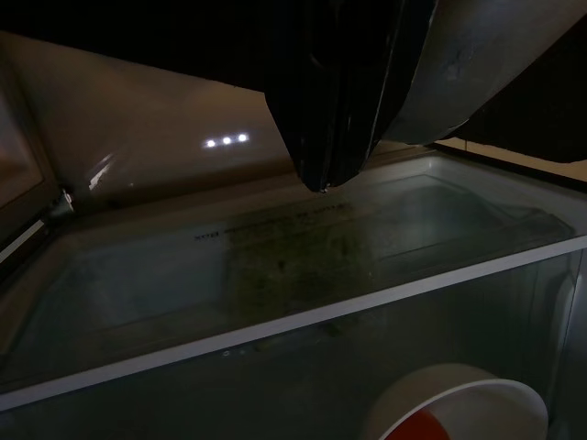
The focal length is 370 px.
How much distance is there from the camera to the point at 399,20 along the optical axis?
6.0 centimetres

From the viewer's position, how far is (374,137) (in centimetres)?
8.1

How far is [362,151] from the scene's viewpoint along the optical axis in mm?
86

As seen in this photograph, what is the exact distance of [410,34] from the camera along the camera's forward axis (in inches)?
2.44

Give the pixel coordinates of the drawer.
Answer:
(274, 276)

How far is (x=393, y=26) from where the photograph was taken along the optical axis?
6.0 cm

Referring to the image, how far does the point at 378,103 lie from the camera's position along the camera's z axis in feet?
0.235
